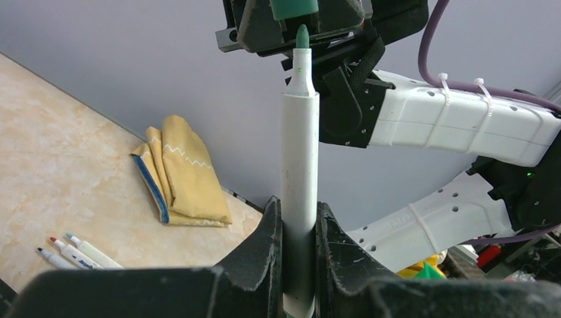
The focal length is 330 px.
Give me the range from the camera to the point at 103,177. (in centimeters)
49.0 centimeters.
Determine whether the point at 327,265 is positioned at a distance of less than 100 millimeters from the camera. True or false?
True.
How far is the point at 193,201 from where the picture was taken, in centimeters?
52.3 centimeters.
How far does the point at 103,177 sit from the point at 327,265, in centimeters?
48.8 centimeters.
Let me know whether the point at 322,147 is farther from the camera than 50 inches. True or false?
False.
